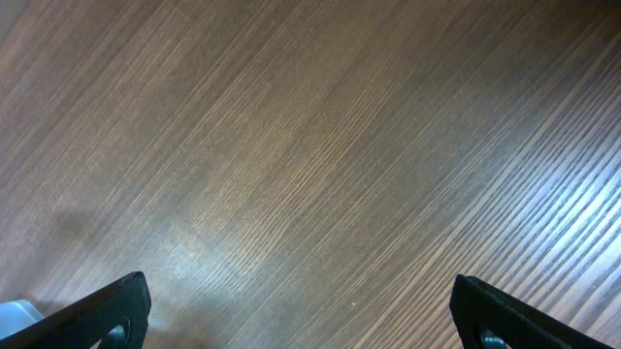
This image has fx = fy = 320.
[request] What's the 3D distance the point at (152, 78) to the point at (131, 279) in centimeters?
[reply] 29.8cm
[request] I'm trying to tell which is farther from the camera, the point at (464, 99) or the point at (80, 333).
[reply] the point at (464, 99)
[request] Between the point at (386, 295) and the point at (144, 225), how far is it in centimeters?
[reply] 25.4cm
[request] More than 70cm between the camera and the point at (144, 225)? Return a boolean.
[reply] false
